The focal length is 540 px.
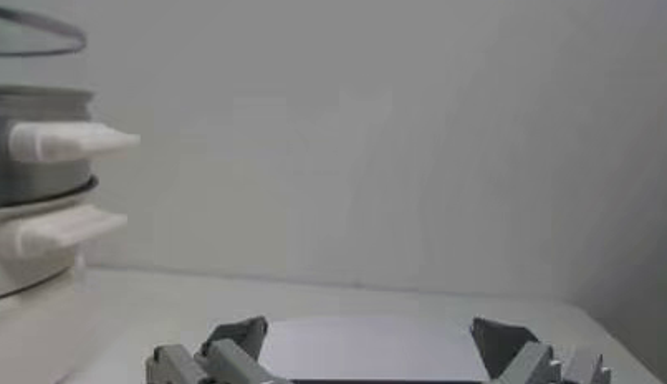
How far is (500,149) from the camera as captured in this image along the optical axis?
0.642m

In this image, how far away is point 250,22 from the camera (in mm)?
642

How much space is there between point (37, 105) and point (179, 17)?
1.113 feet

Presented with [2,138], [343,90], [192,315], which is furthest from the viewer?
[343,90]

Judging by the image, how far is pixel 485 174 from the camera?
2.128 feet

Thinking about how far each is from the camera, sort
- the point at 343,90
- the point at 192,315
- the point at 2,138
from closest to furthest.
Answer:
the point at 2,138
the point at 192,315
the point at 343,90

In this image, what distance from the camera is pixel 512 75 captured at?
2.059ft

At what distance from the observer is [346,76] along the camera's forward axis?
643 millimetres

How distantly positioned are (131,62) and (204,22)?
0.102 metres

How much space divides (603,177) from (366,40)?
1.068ft

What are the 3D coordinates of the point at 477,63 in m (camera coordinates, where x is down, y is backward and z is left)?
(-0.149, -0.628, -0.168)

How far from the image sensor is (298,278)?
0.684 m

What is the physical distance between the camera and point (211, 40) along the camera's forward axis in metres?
0.649

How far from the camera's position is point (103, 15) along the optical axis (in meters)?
0.654

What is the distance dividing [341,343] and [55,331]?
0.224 meters

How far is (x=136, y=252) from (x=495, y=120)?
0.475 meters

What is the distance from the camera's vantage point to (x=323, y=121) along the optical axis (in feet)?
2.142

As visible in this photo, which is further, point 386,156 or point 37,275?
point 386,156

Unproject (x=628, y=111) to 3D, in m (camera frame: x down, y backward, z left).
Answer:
(-0.094, -0.624, -0.345)

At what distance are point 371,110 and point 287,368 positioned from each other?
1.080 ft

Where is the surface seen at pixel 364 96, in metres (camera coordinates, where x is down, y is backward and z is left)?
(-0.112, -0.644, -0.038)

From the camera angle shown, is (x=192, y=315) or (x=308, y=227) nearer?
(x=192, y=315)

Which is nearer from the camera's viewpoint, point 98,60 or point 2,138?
point 2,138
